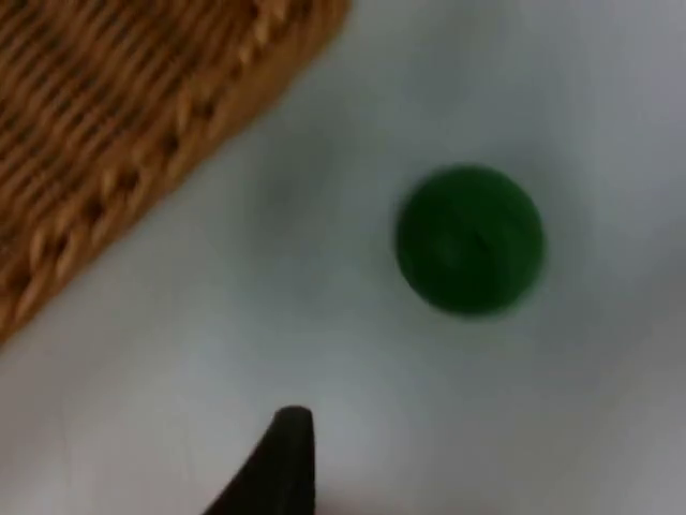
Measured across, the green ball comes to 44 mm.
